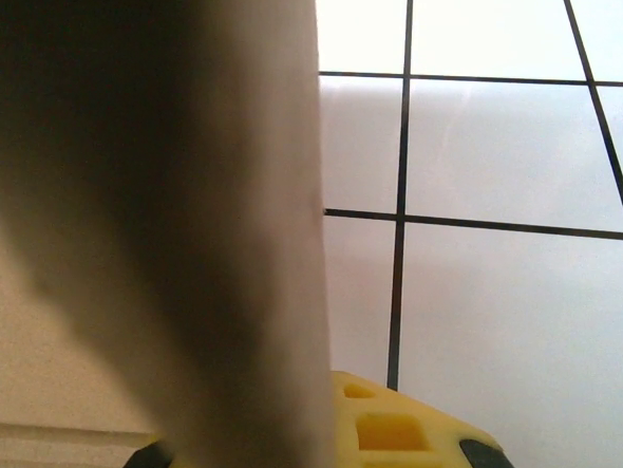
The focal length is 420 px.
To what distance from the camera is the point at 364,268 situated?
17.9cm

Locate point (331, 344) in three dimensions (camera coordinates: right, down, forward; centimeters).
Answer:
(0.8, 4.4, 16.3)

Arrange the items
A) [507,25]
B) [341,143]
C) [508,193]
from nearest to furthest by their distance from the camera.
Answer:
[508,193], [341,143], [507,25]

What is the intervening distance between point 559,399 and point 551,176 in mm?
104

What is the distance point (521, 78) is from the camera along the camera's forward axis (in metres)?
0.236

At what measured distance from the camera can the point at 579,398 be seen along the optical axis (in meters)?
0.146

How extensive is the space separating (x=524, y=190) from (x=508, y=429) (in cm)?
10.7

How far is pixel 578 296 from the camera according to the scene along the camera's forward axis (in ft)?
0.545

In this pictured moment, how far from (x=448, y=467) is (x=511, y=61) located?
0.822 ft

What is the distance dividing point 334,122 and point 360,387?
6.80 inches

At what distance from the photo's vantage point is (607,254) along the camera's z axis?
17.5cm

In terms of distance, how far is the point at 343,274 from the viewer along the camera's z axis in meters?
0.178

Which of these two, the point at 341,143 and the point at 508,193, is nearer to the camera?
the point at 508,193

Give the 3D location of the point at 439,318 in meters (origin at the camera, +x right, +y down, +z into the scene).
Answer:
(0.051, 0.034, 0.165)

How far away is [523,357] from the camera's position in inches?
6.10

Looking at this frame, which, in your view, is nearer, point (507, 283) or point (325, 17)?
point (507, 283)

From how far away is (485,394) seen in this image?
14.9cm

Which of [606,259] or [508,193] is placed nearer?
[606,259]

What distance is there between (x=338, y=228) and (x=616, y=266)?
116mm

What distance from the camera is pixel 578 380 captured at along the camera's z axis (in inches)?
5.88

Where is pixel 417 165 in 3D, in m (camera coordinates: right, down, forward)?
(0.053, -0.034, 0.208)

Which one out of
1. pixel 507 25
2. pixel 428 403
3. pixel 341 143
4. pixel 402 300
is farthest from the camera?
pixel 507 25

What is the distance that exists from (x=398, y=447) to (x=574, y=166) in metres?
0.185
